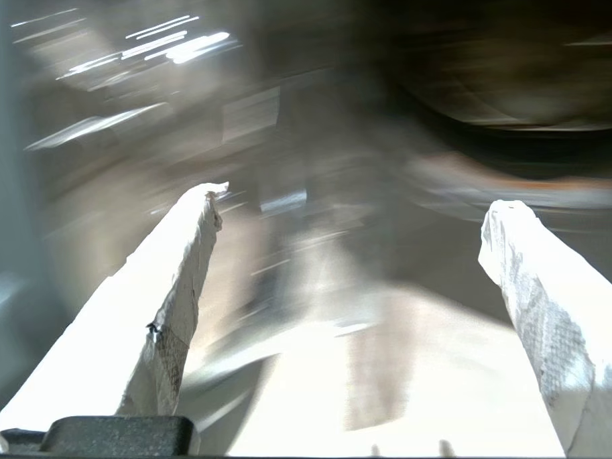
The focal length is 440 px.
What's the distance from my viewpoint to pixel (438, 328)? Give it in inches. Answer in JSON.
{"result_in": 33.1}
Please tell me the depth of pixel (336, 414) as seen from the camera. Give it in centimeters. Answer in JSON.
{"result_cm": 78.9}
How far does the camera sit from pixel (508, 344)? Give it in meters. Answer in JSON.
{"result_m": 0.785}
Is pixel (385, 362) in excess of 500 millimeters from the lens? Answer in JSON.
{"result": true}
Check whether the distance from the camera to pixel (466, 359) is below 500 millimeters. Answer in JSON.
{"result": false}
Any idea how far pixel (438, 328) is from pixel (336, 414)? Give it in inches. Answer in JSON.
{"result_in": 9.9}
